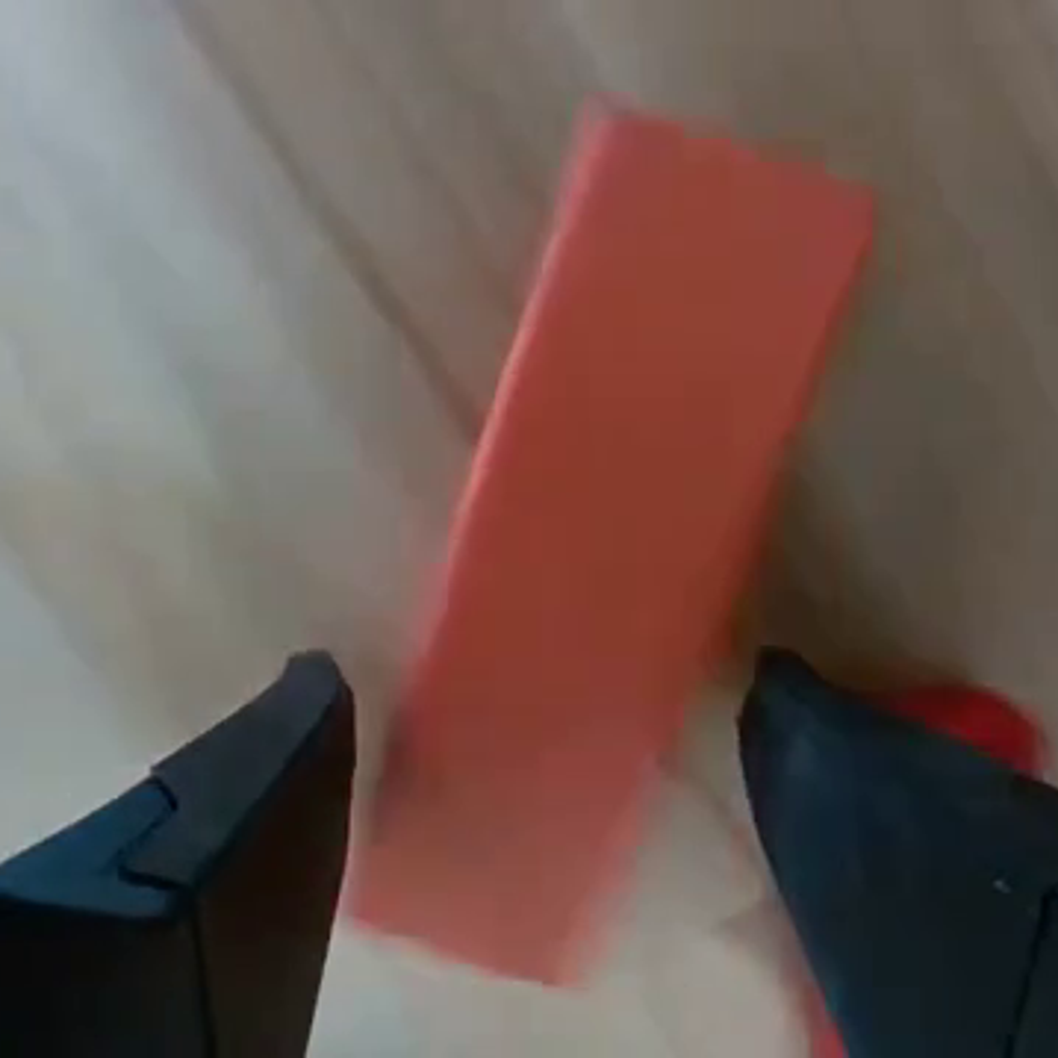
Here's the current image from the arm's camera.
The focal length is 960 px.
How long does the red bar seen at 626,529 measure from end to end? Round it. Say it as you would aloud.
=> nine centimetres
